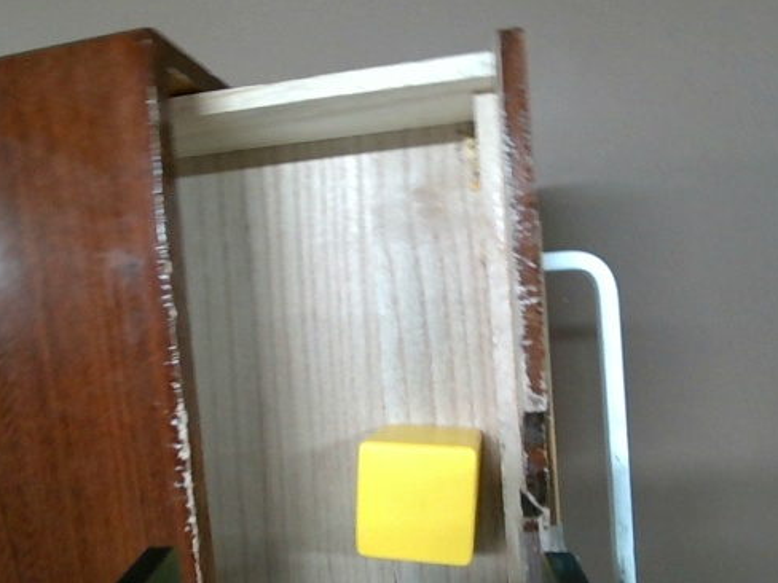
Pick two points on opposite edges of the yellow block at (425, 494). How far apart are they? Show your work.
Real size ≈ 5.1 cm
Edge pixels: (355, 490), (478, 497)
Size in the image = √((478 - 355)² + (497 - 490)²) = 123 px
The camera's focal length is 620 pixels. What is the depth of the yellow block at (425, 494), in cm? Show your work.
Depth = focal length × real size / size in the image = 620 × 5.1 / 123 = 25.7 cm
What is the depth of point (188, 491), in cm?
23.1
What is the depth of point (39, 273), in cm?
24.0
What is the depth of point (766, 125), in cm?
37.7
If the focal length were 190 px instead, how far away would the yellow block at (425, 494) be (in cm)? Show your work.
Depth = focal length × real size / size in the image = 190 × 5.1 / 123 = 7.9 cm
